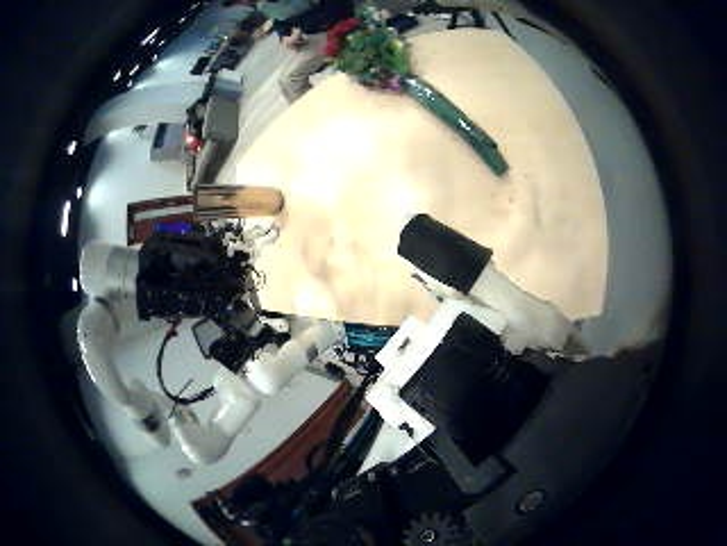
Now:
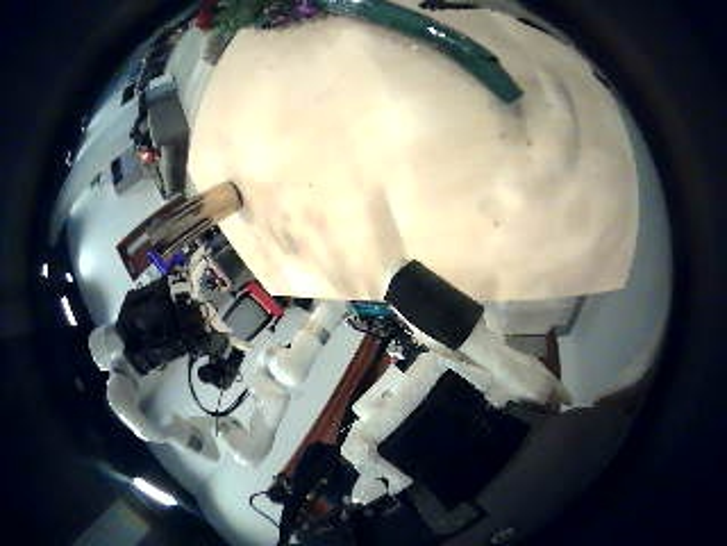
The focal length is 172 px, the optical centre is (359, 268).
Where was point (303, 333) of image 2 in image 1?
[294, 343]
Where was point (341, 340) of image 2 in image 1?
[313, 386]
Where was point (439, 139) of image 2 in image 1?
[450, 195]
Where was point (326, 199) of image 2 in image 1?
[359, 224]
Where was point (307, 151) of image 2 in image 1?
[356, 185]
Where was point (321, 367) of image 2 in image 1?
[285, 408]
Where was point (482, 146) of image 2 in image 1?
[478, 202]
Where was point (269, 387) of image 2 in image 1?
[240, 389]
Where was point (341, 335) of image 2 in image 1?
[314, 382]
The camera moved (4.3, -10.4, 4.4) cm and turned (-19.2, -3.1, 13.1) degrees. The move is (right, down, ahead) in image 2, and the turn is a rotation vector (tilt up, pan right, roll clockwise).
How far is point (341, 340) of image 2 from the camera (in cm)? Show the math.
In image 1: (313, 386)
Lens distortion: too large to triangulate
Depth by eye ~ 213.3 cm
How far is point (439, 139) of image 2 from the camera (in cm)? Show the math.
In image 1: (450, 195)
Lens distortion: too large to triangulate
Depth by eye ~ 16.7 cm
